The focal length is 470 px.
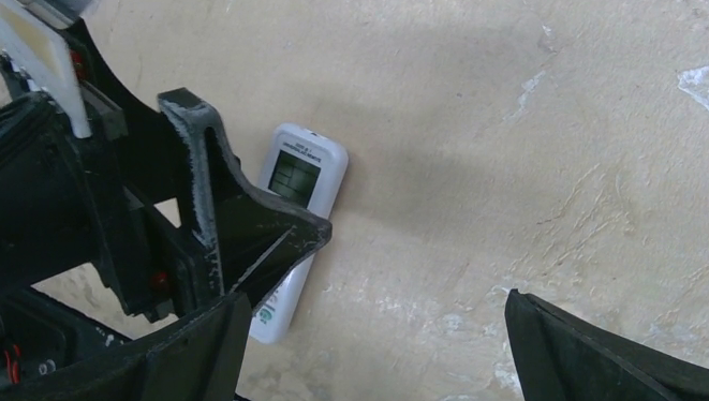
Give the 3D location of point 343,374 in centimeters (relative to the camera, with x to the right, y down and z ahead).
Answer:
(-0.6, 10.9, 28.7)

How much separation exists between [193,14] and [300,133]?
5.36 inches

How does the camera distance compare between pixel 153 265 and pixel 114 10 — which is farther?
pixel 114 10

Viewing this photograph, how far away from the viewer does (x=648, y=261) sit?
0.209 meters

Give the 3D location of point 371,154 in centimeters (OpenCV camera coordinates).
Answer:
(1.0, -2.6, 27.4)

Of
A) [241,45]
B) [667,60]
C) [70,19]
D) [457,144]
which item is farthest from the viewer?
[241,45]

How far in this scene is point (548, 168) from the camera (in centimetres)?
22.9

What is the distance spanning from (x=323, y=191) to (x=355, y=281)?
5.9 centimetres

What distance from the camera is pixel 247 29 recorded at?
0.313 metres

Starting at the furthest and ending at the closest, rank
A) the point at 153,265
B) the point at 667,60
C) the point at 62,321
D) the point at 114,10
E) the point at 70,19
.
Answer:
the point at 62,321 > the point at 114,10 > the point at 667,60 > the point at 153,265 > the point at 70,19

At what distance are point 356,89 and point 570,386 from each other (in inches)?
8.45

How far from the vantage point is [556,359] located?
0.102 metres

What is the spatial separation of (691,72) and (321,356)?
0.824 ft

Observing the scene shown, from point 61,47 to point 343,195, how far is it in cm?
17.3

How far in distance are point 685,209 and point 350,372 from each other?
203 millimetres

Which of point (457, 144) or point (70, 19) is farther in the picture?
point (457, 144)

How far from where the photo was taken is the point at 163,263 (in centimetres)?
18.1

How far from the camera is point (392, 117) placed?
26.7cm

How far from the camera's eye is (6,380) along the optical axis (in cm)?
42.6

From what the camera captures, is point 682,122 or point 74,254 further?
point 682,122

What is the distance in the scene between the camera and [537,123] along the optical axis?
23.1 cm

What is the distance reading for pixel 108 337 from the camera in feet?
1.261

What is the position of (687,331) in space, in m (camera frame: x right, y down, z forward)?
(0.154, 0.061, 0.202)
